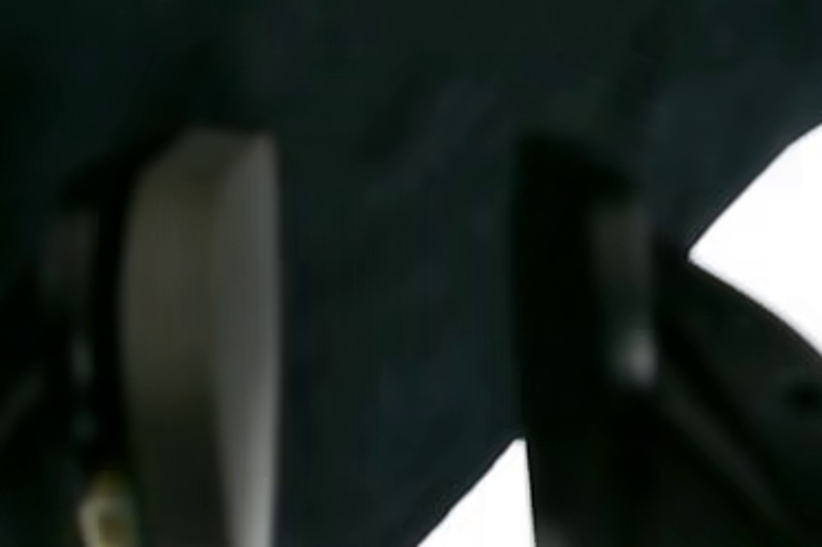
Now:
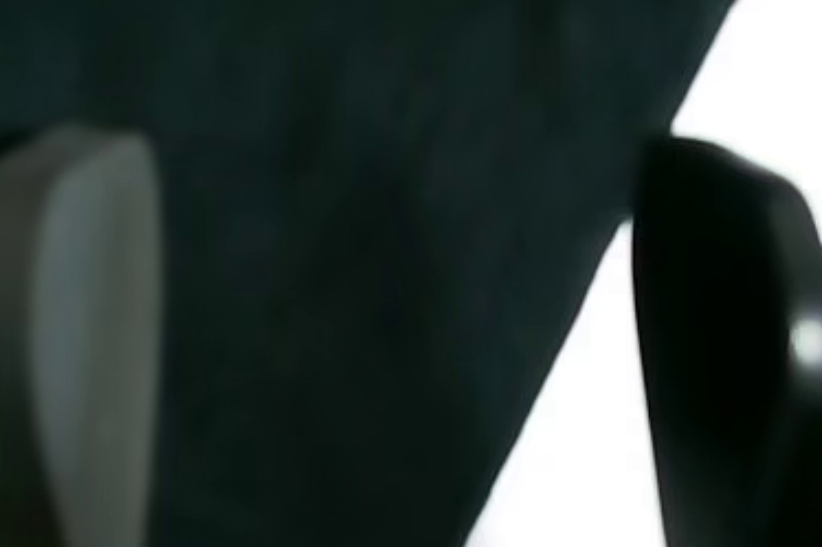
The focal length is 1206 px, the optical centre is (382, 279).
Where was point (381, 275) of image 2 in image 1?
[415, 286]
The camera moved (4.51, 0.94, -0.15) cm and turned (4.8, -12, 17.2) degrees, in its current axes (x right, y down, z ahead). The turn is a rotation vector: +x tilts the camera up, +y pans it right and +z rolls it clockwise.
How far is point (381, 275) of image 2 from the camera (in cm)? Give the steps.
Same point in image 1: (415, 286)
Lens distortion: small
With the camera's turn undone = (415, 286) rotated by (-4.8, 12, -17.2) degrees = (686, 339)
Parallax in x = 686 − 381 = 305 px
Pixels from centre = 686 − 382 = 304 px
Depth = (focal length × move right − pixels from centre × move ahead) ÷ parallax = (1206 × 4.51 − 304 × (-0.15)) ÷ 305 = (5439.06 − (-45.6)) ÷ 305 = 5484.66 ÷ 305 = 18.0 cm
